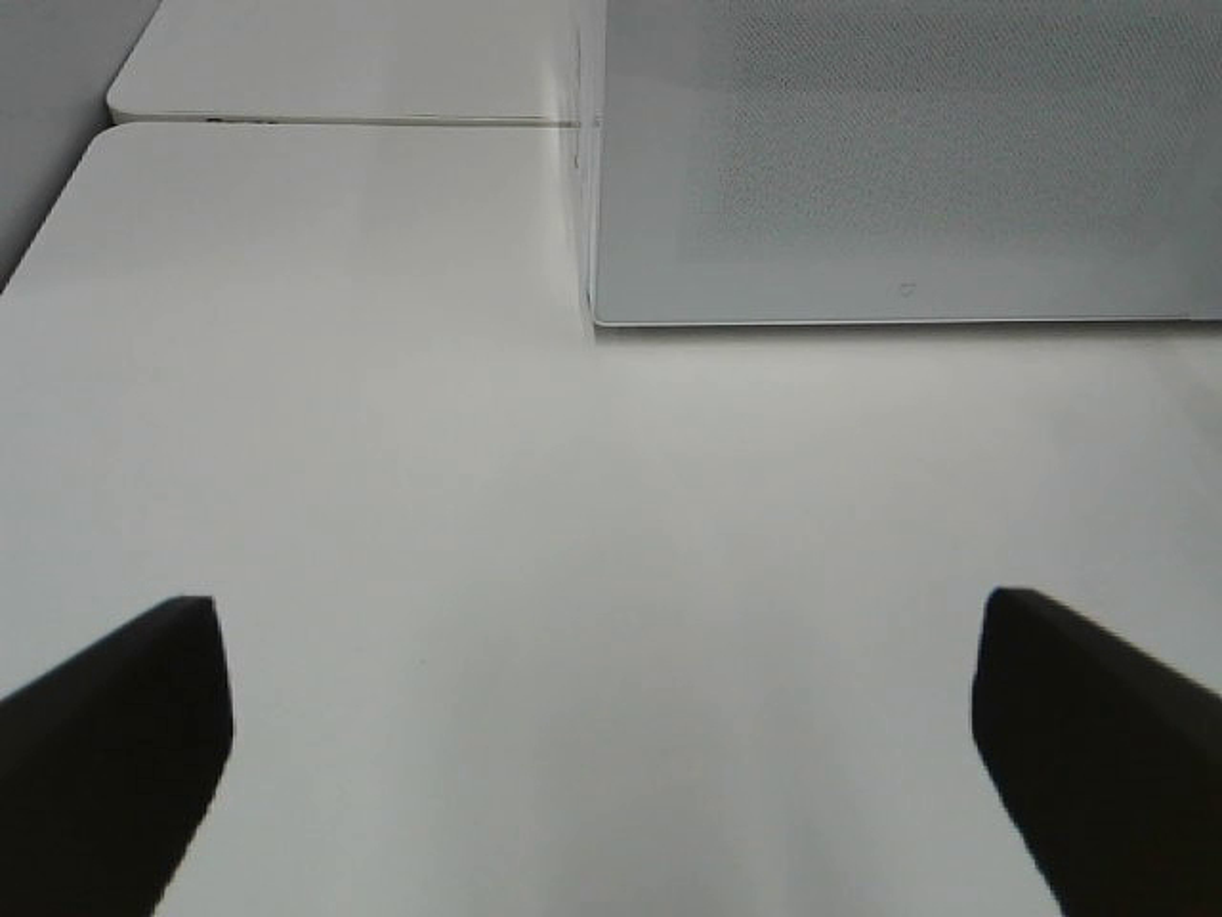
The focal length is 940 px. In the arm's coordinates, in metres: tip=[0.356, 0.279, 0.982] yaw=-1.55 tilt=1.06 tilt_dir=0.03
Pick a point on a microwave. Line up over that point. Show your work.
Microwave: at (900, 153)
Where the gripper would land: below the image
Error right in the image ≈ 0.141 m
Error up in the image ≈ 0.330 m
Image right, in the arm's axes = (cos(yaw), sin(yaw)) = (cos(-1.55), sin(-1.55)) = (0.021, -1.000)
Image up, in the arm's axes = (-sin(yaw), cos(yaw)) = (1.000, 0.021)
Move = error right · image right + error up · image up = 0.141 · (0.021, -1.000) + 0.330 · (1.000, 0.021) = (0.333, -0.134) m
Goal = tip + move = (0.356, 0.279) + (0.333, -0.134) = (0.689, 0.145) m
Length of the move = √(0.333² + (-0.134)²) = 0.359 m
Lined up already (within 0.02 m)? 0.359 ≥ 0.02, so no
